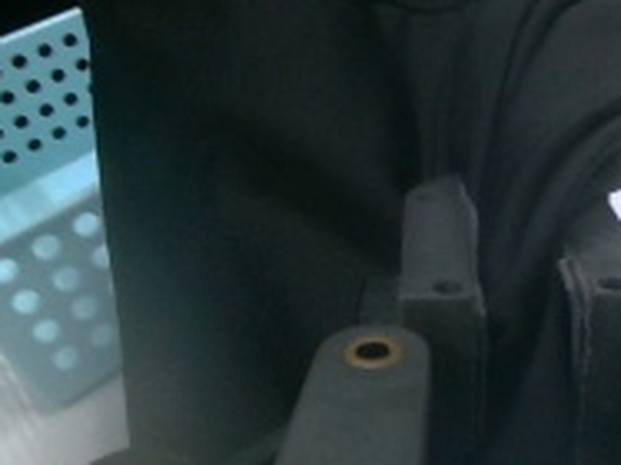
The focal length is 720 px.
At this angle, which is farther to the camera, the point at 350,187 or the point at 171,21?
the point at 171,21

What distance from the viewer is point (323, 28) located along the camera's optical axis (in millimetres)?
146

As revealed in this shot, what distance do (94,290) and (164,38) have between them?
145 millimetres

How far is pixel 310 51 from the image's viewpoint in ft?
0.475

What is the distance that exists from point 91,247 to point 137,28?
12.6cm

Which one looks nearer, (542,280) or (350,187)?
(542,280)

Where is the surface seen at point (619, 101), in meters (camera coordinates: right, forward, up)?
(0.045, 0.099, 0.019)

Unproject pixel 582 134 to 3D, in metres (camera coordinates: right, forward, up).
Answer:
(0.039, 0.098, 0.014)

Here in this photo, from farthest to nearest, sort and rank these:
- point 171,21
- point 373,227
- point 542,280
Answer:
point 171,21
point 373,227
point 542,280

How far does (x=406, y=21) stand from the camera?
141 millimetres

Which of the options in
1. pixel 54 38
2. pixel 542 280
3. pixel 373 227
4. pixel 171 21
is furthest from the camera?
pixel 54 38

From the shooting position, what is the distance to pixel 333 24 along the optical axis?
0.481 feet

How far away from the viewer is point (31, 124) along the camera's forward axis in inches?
17.79

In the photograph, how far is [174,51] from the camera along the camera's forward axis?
0.164m

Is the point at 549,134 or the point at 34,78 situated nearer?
the point at 549,134

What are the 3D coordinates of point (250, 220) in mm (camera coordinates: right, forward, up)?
(-11, 147, 2)

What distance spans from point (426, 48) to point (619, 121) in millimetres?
47

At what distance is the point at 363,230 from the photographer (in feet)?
0.447

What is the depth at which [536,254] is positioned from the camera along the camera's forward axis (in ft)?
0.302

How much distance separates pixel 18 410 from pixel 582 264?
28.8 centimetres

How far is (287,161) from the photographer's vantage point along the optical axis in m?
0.144

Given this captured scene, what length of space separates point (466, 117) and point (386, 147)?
22 mm
